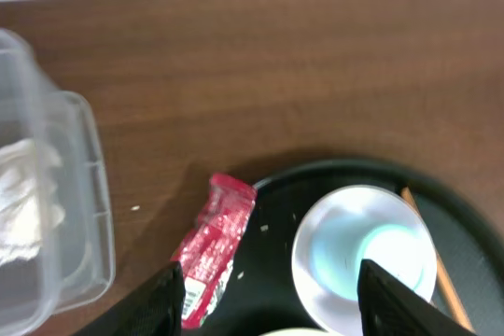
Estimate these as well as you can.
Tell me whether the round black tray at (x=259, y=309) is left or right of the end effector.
Left.

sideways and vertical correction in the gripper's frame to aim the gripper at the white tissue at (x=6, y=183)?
0.211 m to the left / 0.043 m down.

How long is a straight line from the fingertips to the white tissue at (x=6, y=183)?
0.255 m.

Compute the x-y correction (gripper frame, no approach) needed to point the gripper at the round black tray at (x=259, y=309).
0.013 m to the left / 0.160 m down.

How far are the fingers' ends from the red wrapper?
0.165 m.

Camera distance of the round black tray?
0.271 m.

